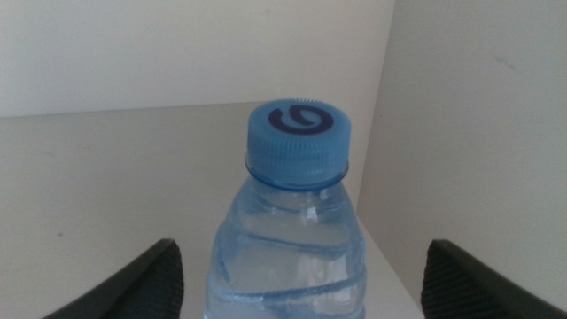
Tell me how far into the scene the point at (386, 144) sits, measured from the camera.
roughly 54.7 cm
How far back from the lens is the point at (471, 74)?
roughly 37.8 cm
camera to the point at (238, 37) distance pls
roughly 48.9 cm
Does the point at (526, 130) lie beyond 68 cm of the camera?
no
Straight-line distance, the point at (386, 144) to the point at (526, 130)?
roughly 23.0 cm
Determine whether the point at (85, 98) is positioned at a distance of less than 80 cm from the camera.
yes
